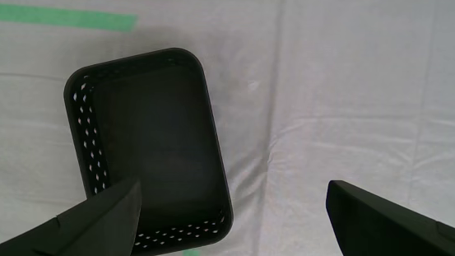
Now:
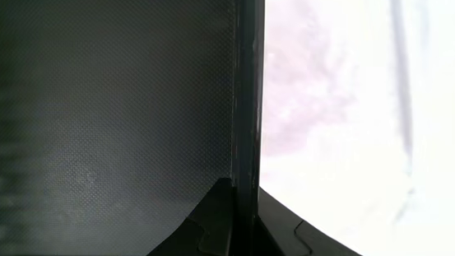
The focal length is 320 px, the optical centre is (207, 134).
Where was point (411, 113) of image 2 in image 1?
[276, 102]
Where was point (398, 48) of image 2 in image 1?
[276, 51]
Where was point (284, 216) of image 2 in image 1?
on the gripper
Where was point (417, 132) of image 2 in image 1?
[277, 117]
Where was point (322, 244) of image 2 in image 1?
on the gripper
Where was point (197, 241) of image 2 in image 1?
on the gripper
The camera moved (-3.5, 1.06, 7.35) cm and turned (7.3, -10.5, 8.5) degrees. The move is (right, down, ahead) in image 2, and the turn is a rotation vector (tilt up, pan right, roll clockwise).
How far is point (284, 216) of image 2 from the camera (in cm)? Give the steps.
Same point in image 1: it moves with the camera, so can't triangulate
Depth by eye ~ 7.6 cm
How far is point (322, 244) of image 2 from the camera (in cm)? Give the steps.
Same point in image 1: it moves with the camera, so can't triangulate
Depth by eye ~ 6.3 cm
